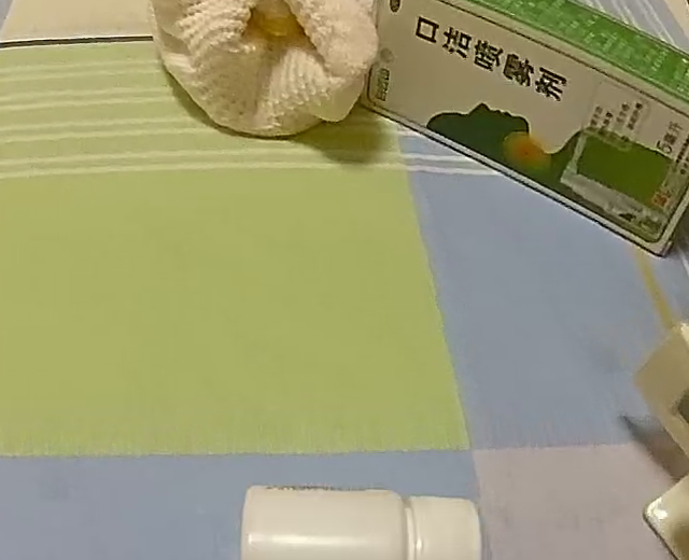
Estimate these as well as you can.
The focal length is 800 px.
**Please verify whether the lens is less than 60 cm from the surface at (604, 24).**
Yes.

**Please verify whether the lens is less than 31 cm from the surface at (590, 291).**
Yes.

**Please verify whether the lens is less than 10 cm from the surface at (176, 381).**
No.

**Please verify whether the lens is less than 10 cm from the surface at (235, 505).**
No.

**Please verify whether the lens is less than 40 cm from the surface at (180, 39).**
Yes.

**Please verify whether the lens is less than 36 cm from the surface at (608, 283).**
Yes.

